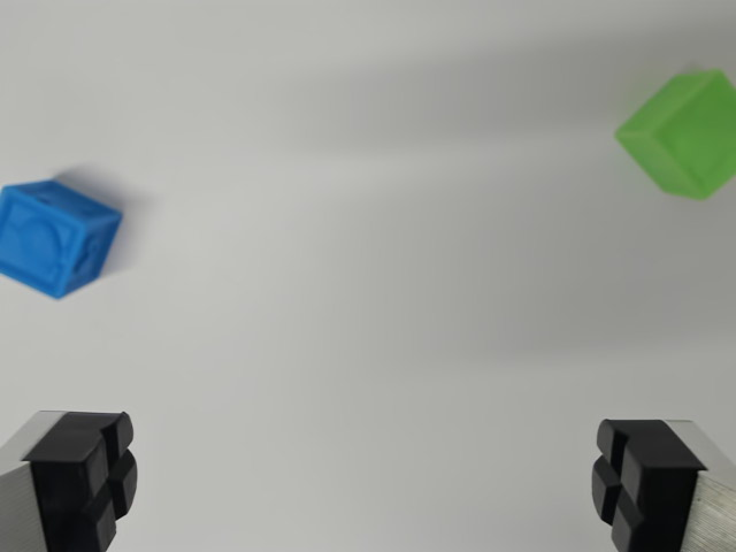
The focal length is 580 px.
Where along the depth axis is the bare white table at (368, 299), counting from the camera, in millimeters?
418 mm

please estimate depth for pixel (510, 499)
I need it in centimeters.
45.5 cm

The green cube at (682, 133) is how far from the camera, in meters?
0.340 m

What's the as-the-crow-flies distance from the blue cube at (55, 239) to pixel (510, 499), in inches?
14.6 in

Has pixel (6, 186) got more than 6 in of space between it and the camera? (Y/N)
Y

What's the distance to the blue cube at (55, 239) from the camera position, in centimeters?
35.9 cm

